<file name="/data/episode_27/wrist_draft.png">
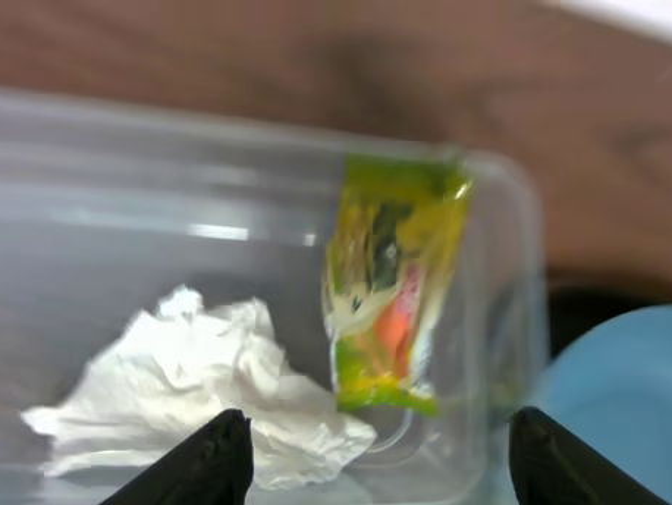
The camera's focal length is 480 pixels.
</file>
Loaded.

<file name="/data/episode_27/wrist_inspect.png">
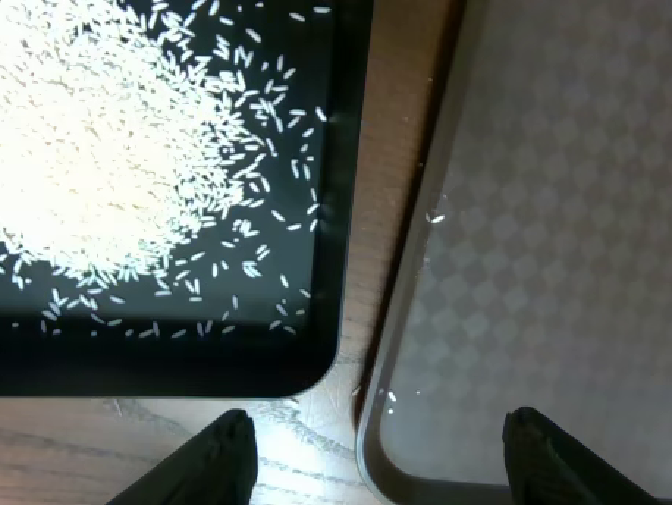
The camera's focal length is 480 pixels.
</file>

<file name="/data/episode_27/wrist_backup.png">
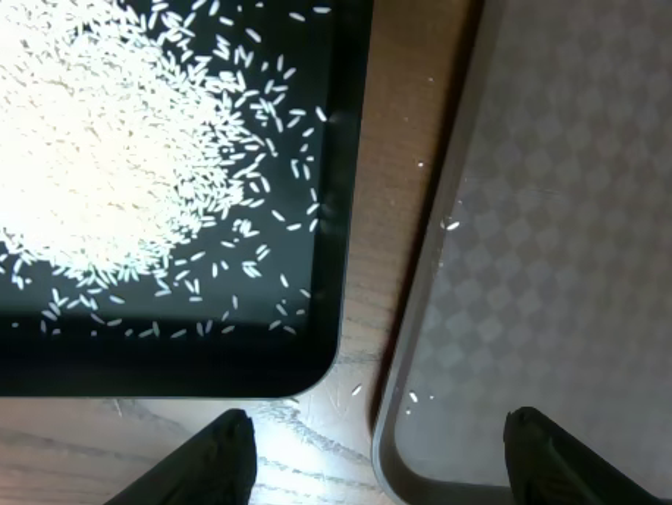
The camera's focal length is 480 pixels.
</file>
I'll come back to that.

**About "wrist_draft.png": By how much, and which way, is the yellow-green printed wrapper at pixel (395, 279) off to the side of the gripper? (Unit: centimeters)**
0.8 cm right

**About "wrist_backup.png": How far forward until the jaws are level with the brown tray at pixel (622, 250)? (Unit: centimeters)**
16.4 cm

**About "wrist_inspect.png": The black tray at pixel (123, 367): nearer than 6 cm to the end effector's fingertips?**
No

